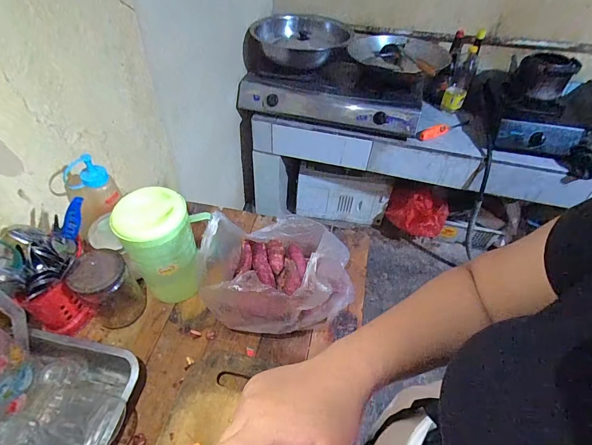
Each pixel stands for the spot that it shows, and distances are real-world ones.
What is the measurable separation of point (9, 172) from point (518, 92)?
162.7 centimetres

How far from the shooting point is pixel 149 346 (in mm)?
590

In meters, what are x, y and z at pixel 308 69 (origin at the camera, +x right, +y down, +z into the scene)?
(0.045, -0.569, 1.295)

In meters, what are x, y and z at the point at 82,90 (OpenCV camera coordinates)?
(-0.391, -0.242, 0.637)

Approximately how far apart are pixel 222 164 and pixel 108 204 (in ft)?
2.996

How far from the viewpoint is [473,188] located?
1388 millimetres

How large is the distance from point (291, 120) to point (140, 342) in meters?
0.995

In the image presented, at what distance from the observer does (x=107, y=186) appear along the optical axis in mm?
619

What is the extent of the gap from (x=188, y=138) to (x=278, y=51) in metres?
0.492

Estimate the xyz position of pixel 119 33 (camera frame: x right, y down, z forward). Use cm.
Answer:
(-34.7, -37.1, 68.2)

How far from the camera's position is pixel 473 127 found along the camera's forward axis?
1.425 metres

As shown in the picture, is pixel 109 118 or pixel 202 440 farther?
pixel 109 118

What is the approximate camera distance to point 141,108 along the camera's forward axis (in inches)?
32.25

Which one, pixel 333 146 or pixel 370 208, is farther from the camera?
pixel 370 208

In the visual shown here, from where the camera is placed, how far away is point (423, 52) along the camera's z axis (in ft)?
4.713

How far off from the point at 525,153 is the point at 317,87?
804 mm

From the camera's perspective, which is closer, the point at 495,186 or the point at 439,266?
the point at 495,186

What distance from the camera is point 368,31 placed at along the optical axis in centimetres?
148.8

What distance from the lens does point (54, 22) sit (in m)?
0.553

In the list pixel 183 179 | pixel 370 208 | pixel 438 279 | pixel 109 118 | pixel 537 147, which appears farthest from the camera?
pixel 370 208

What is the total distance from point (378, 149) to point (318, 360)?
119.1cm

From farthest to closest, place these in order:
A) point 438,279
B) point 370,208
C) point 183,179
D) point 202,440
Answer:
point 370,208
point 183,179
point 202,440
point 438,279

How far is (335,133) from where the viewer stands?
1.315 m
